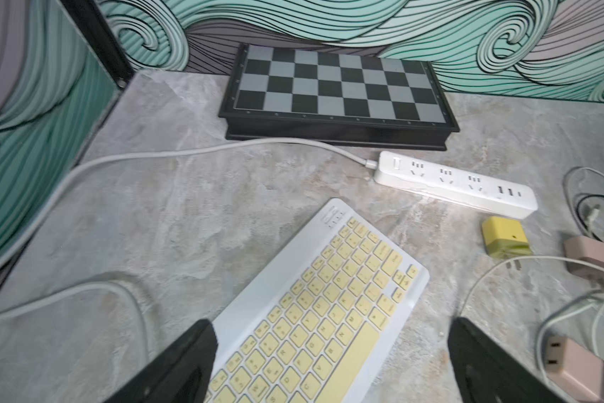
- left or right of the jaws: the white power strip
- Right
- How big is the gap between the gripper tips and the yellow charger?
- 29.3 cm
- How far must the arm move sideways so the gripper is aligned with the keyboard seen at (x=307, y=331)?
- Left 2.3 cm
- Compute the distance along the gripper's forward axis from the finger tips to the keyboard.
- 9.9 cm
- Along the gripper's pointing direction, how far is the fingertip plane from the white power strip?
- 24.4 cm
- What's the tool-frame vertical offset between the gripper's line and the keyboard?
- Down 14.3 cm
